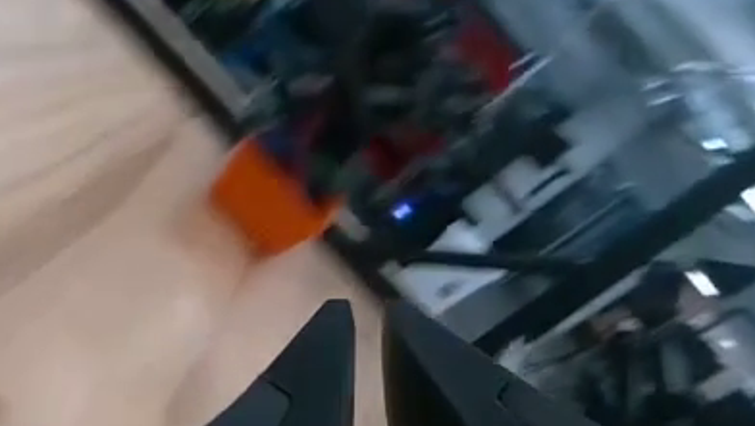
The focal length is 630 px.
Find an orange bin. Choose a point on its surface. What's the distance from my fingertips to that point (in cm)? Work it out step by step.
Where the fingertips would meet: at (371, 332), depth ~ 11.0 cm
Orange bin: at (259, 195), depth ~ 58.7 cm
Forward = object depth - fingertip depth = 58.7 - 11.0 = 47.7 cm
Right of the fingertips ~ -6.1 cm
Down from the fingertips ~ -4.5 cm
Straight-line distance = sqrt(forward**2 + right**2 + down**2) = sqrt(47.7**2 + (-6.1)**2 + (-4.5)**2) = 48.3 cm
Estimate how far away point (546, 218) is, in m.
3.99
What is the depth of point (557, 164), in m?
3.92
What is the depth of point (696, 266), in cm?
398.8
